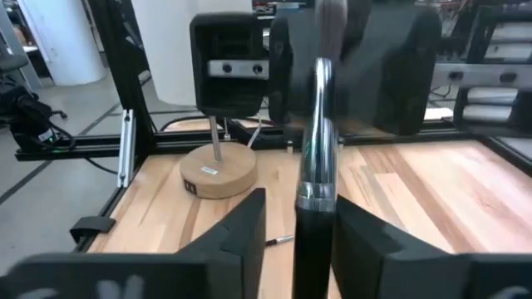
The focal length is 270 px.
lateral offset of the silver ferrule @ 317,185 from the gripper fingers? Measure in centimetres.
Answer:
0.5 right
in gripper frame, up/down to the silver ferrule @ 317,185? Measure in centimetres.
Answer:
1.7 up
